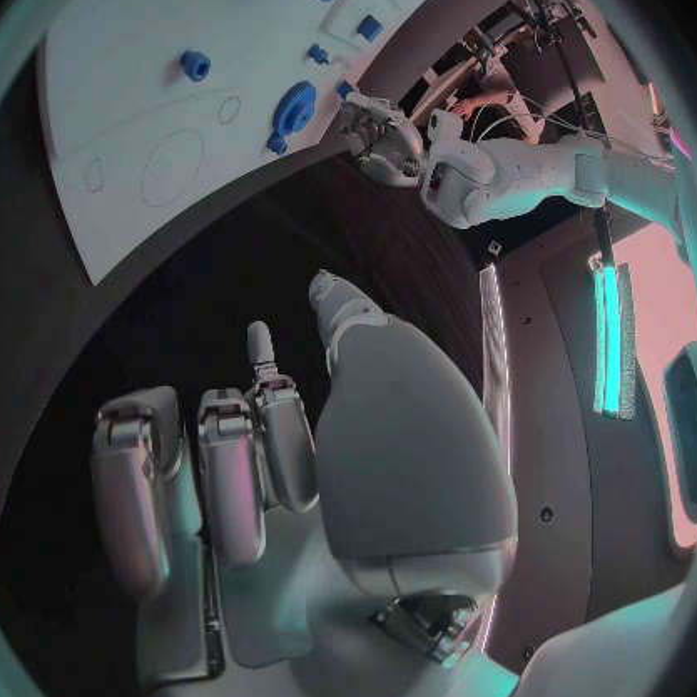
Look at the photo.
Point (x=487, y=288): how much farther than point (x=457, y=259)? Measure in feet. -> approx. 1.3 ft
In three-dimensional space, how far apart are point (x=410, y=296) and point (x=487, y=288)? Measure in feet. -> approx. 6.3 ft
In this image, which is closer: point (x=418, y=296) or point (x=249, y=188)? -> point (x=249, y=188)
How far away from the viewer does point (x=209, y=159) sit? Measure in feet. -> approx. 0.5 ft
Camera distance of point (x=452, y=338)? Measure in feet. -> approx. 5.0 ft
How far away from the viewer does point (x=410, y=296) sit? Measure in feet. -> approx. 4.0 ft
